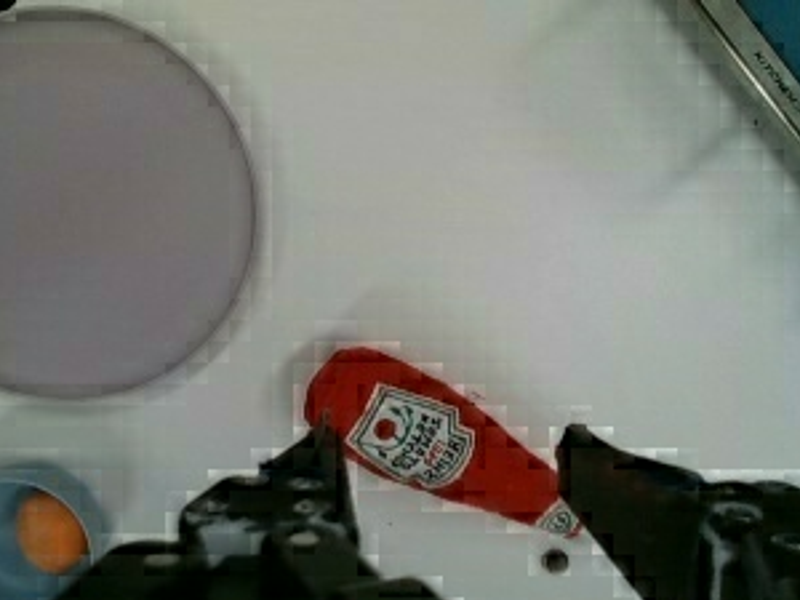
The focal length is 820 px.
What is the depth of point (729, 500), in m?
0.130
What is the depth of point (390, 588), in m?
0.089
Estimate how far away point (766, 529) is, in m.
0.120
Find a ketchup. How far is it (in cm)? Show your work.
Location: (433, 446)
Edge pixels: (426, 490), (470, 402)
Apparent size = √((470 − 426)² + (490 − 402)²) = 98 px
True size ≈ 6.1 cm
Depth = focal length × true size ÷ apparent size = 820 × 6.1 ÷ 98 = 51.0 cm
